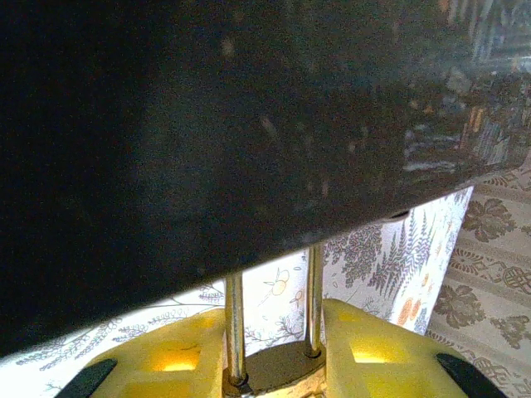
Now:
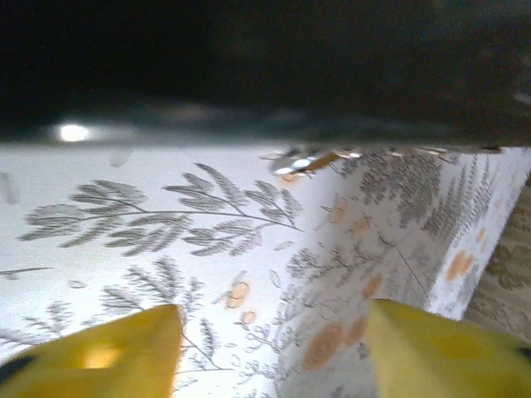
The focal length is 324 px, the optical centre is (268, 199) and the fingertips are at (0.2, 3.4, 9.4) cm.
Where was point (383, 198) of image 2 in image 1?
[327, 264]
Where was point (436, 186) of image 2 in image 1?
[378, 243]
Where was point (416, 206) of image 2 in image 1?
[361, 265]
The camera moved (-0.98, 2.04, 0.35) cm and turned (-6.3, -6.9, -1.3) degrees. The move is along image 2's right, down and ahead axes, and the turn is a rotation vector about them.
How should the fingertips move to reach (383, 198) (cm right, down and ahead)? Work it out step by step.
Same point in image 1: (327, 264)
Lens distortion: small
Without the rotation = (327, 264) rotated by (6.3, 6.9, 1.3) degrees = (366, 231)
Shift in y = 231 - 198 = 33 px
Pixels from centre = 231 - 199 = 32 px
Depth = (focal length · move down - pixels from centre · move ahead) / shift = (324 · 2.04 - 32 · 0.35) / 33 = (660.96 - 11.2) / 33 = 649.76 / 33 = 19.7 cm
Right of the camera = (x - centre x) · depth / focal length = (383 - 268) · 19.7 / 324 = 7.0 cm
Down from the camera = (y - centre y) · depth / focal length = (198 - 199) · 19.7 / 324 = -0.1 cm
Offset = (right, down, depth) - fingertips = (7.0, -0.1, 19.7) - (0.2, 3.4, 9.4) = (6.8, -3.5, 10.3) cm
Between the fingers? no
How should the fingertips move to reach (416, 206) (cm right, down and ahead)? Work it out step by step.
Same point in image 1: (361, 265)
Lens distortion: small
Without the rotation = (361, 265) rotated by (6.3, 6.9, 1.3) degrees = (402, 233)
Shift in y = 233 - 206 = 27 px
Pixels from centre = 233 - 199 = 34 px
Depth = (focal length · move down - pixels from centre · move ahead) / shift = (324 · 2.04 - 34 · 0.35) / 27 = (660.96 - 11.9) / 27 = 649.06 / 27 = 24.0 cm
Right of the camera = (x - centre x) · depth / focal length = (416 - 268) · 24.0 / 324 = 11.0 cm
Down from the camera = (y - centre y) · depth / focal length = (206 - 199) · 24.0 / 324 = 0.5 cm
Offset = (right, down, depth) - fingertips = (11.0, 0.5, 24.0) - (0.2, 3.4, 9.4) = (10.8, -2.9, 14.6) cm
Between the fingers? no
